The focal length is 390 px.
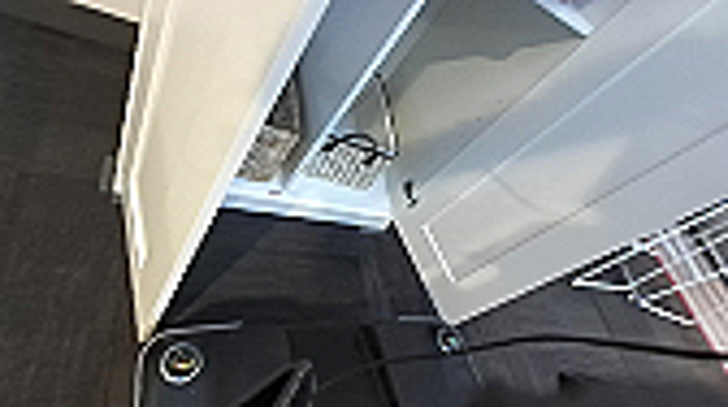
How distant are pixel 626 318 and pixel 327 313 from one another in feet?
5.224

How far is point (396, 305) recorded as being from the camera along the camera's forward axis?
3.941 feet

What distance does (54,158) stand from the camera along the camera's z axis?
2.904ft

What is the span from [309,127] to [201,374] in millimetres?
590

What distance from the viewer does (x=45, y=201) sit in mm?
827

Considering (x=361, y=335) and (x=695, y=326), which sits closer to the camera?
(x=361, y=335)

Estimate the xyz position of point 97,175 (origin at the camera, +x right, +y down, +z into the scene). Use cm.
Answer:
(-61.9, -9.2, 91.7)

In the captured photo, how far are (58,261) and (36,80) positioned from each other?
506 mm

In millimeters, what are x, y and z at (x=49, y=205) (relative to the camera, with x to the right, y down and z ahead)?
(-661, -18, 827)

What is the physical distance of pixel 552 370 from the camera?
4.569 feet

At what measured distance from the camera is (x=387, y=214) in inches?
49.71

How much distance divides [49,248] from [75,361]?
0.782ft

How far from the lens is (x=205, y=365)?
573 mm

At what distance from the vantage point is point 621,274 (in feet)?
6.787

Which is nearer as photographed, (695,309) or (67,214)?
(67,214)

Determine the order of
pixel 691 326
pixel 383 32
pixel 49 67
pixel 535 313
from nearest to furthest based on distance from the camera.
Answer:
pixel 383 32 → pixel 49 67 → pixel 535 313 → pixel 691 326

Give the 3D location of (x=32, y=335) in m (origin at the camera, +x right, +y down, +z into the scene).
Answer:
(-0.592, 0.221, 0.701)

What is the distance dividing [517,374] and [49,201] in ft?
4.563

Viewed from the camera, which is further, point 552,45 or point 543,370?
point 543,370

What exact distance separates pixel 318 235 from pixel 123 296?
535mm

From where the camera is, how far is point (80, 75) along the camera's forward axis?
1.033 metres

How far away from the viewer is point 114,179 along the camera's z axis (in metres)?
0.929

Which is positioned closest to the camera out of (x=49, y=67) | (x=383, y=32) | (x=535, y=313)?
(x=383, y=32)
